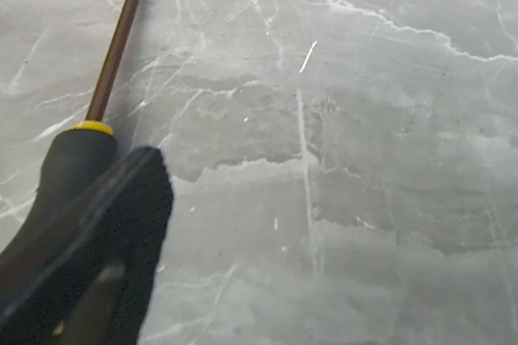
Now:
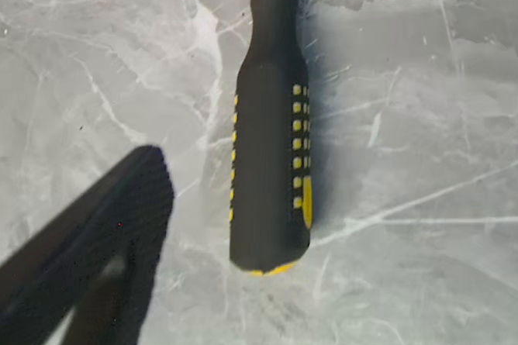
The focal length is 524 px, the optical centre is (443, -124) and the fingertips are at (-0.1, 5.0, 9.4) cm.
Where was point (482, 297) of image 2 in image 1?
out of view
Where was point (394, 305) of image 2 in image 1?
out of view
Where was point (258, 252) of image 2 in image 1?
out of view
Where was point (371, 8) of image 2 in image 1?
[212, 179]
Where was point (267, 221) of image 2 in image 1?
out of view
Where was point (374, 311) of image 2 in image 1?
out of view
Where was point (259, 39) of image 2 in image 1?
[33, 221]
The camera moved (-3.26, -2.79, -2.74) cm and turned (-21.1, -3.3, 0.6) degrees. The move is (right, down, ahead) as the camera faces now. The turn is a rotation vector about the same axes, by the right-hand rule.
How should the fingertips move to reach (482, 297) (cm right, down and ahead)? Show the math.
Same point in image 1: out of view, so can't triangulate
Depth by eye: about 18.2 cm
Right of the camera: about 1.4 cm
Down from the camera: about 13.7 cm
Offset = (right, down, depth) - fingertips = (1.4, 13.7, 18.2) - (-0.1, 5.0, 9.4) = (1.5, 8.7, 8.8) cm
Is that point where the fingertips would close? no
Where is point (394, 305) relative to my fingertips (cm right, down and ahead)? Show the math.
Same point in image 1: out of view, so can't triangulate
Depth by eye: about 18.3 cm
Right of the camera: about -1.7 cm
Down from the camera: about 14.1 cm
Offset = (right, down, depth) - fingertips = (-1.7, 14.1, 18.3) - (-0.1, 5.0, 9.4) = (-1.6, 9.1, 8.9) cm
Is that point where the fingertips would close? no
